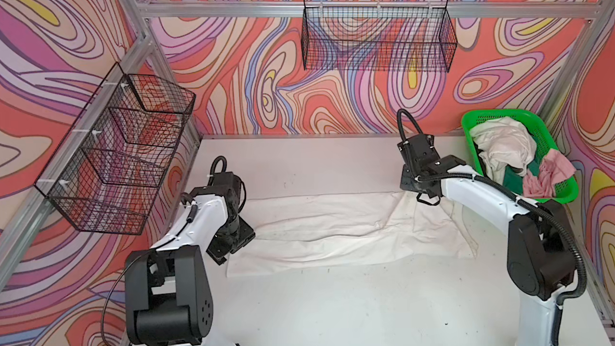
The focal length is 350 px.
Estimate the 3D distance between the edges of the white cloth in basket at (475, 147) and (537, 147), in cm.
17.9
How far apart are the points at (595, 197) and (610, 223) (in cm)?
8.1
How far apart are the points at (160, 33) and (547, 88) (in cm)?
118.7
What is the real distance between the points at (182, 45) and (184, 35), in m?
0.030
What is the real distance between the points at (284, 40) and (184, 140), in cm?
51.1
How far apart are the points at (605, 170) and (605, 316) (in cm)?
36.8
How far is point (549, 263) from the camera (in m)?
0.531
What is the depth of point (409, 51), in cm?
105.8
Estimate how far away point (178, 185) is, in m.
1.150
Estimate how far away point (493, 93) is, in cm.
116.1
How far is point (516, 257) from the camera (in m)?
0.546
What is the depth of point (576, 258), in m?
0.459
